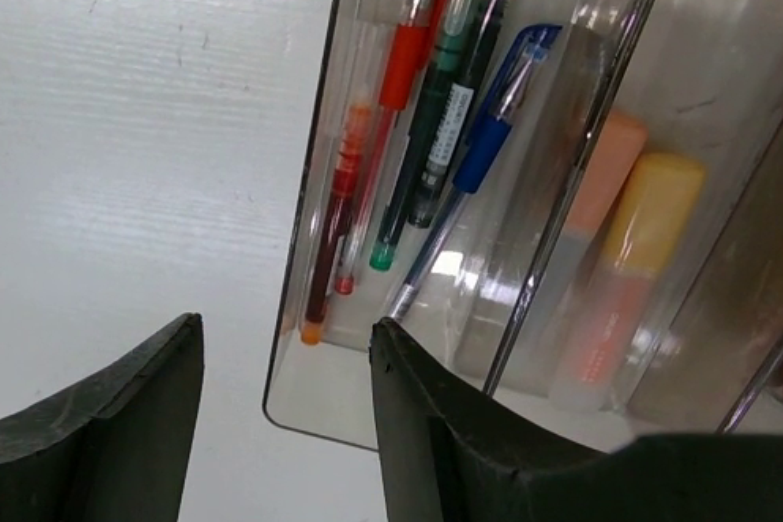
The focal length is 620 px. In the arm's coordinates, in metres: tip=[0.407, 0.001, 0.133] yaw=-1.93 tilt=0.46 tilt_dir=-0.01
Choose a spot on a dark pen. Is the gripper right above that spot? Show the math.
Dark pen: pixel (453, 96)
Where the gripper would land: (341, 182)
Gap right in the image ≈ 0.040 m
Gap up in the image ≈ 0.035 m
Image right, in the arm's axes = (cos(yaw), sin(yaw)) = (cos(-1.93), sin(-1.93)) = (-0.352, -0.936)
Image up, in the arm's axes = (-sin(yaw), cos(yaw)) = (0.936, -0.352)
Move = gap right × image right + gap up × image up = 0.040 × (-0.352, -0.936) + 0.035 × (0.936, -0.352) = (0.019, -0.050) m
Goal = tip + move = (0.407, 0.001) + (0.019, -0.050) = (0.426, -0.049) m
Length of the move = √(0.019² + (-0.050)²) = 0.053 m
Lined up (within 0.02 m)? 0.053 ≥ 0.02, so no
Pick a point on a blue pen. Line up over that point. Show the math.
Blue pen: pixel (485, 144)
Where the gripper would land: (341, 182)
Gap right in the image ≈ 0.053 m
Gap up in the image ≈ 0.019 m
Image right, in the arm's axes = (cos(yaw), sin(yaw)) = (cos(-1.93), sin(-1.93)) = (-0.352, -0.936)
Image up, in the arm's axes = (-sin(yaw), cos(yaw)) = (0.936, -0.352)
Move = gap right × image right + gap up × image up = 0.053 × (-0.352, -0.936) + 0.019 × (0.936, -0.352) = (-0.001, -0.056) m
Goal = tip + move = (0.407, 0.001) + (-0.001, -0.056) = (0.406, -0.055) m
Length of the move = √((-0.001)² + (-0.056)²) = 0.056 m
Lined up already (within 0.02 m)? 0.056 ≥ 0.02, so no
